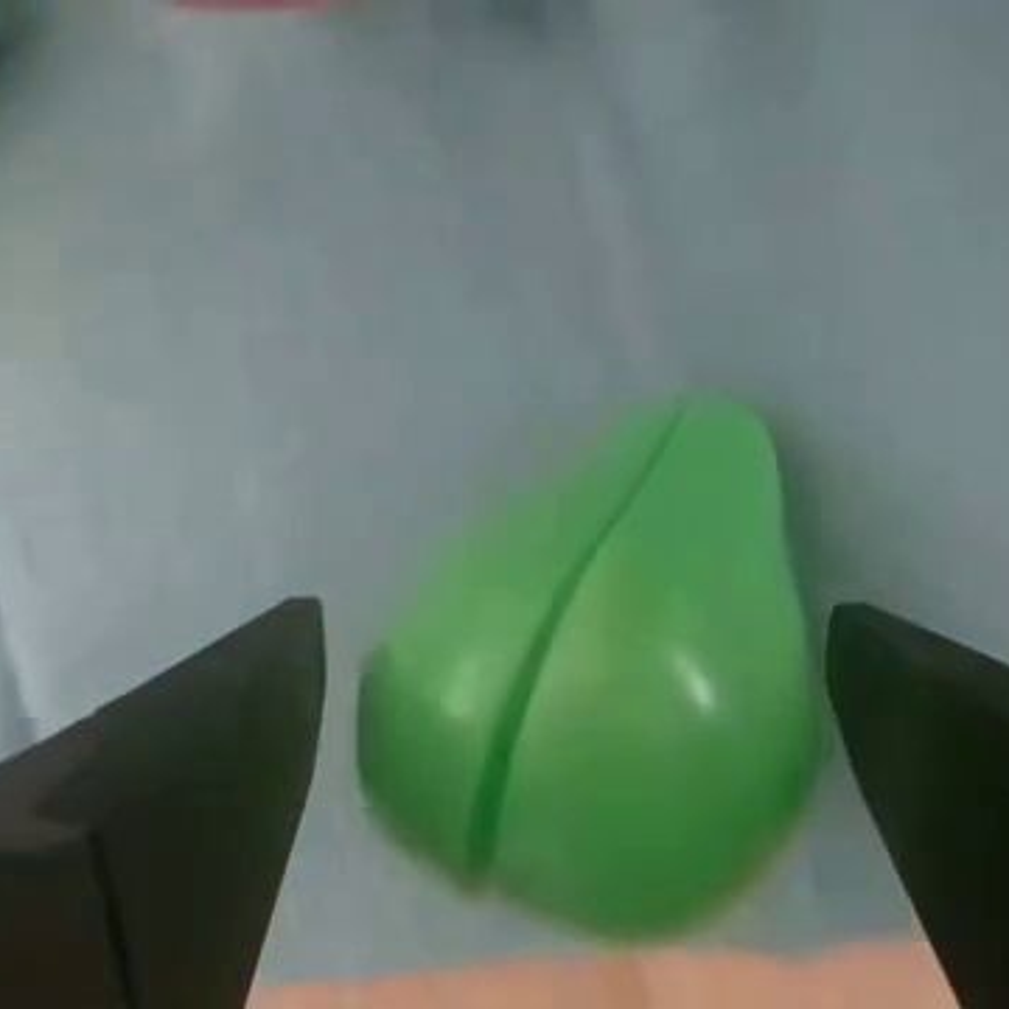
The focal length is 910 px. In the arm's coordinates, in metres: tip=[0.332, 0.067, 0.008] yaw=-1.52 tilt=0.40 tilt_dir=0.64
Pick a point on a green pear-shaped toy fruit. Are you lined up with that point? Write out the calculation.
Green pear-shaped toy fruit: pixel (592, 710)
Going straight down, the gripper lands at: (592, 654)
Offset right in the image ~ 0.003 m
Offset up in the image ~ -0.002 m
Image right, in the arm's axes = (cos(yaw), sin(yaw)) = (cos(-1.52), sin(-1.52)) = (0.051, -0.999)
Image up, in the arm's axes = (-sin(yaw), cos(yaw)) = (0.999, 0.051)
Move = offset right * image right + offset up * image up = 0.003 * (0.051, -0.999) + (-0.002) * (0.999, 0.051) = (-0.002, -0.003) m
Goal = tip + move = (0.332, 0.067) + (-0.002, -0.003) = (0.330, 0.064) m
Distance to move = sqrt((-0.002)**2 + (-0.003)**2) = 0.004 m
Lined up (within 0.02 m)? 0.004 < 0.02, so yes
